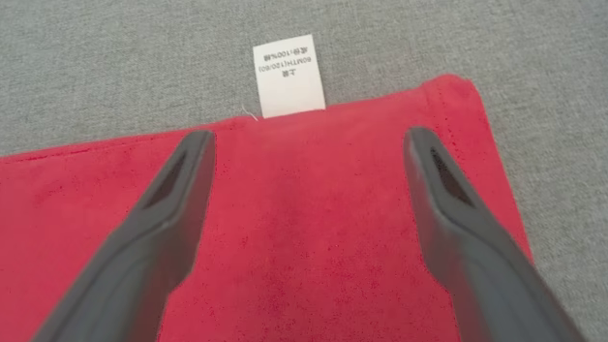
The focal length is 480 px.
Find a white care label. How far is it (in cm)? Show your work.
Position in the image: (287, 60)
Edge pixels: (257, 81), (318, 71)
Apparent size = √((318 - 257)² + (81 - 71)²) = 62 px
Physical size ≈ 2.7 cm
Distance = focal length · physical size / apparent size = 480 · 2.7 / 62 = 20.9 cm
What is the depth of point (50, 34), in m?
0.255
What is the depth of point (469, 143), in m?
0.178
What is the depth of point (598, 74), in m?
0.188
